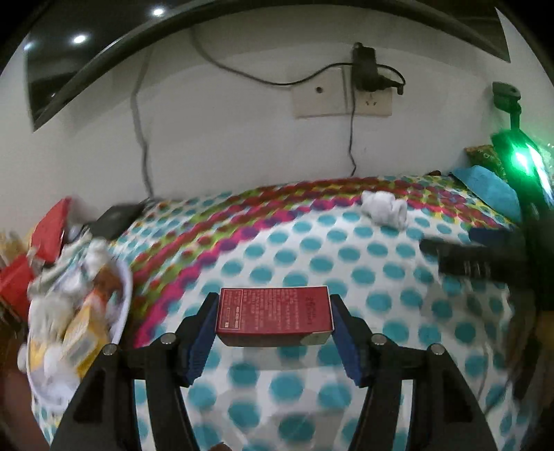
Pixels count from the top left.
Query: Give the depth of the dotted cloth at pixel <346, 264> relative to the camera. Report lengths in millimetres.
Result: 209 millimetres
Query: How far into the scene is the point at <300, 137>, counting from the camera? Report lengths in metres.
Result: 0.319 metres
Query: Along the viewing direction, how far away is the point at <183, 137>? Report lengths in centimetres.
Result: 31.6 centimetres
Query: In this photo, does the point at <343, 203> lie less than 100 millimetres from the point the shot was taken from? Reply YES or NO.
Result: NO
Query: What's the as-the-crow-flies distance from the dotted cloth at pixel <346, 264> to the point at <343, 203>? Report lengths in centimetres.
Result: 11.7 centimetres
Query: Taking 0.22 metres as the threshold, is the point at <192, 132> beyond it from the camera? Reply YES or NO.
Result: YES
